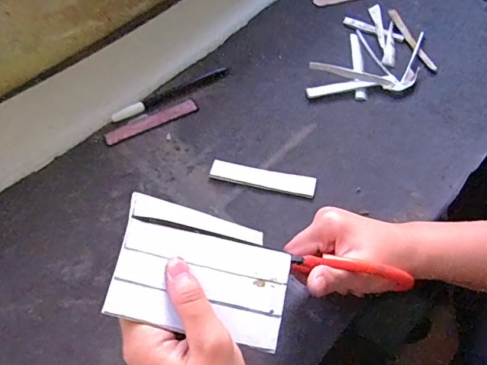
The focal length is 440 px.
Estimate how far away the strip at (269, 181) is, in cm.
45.1
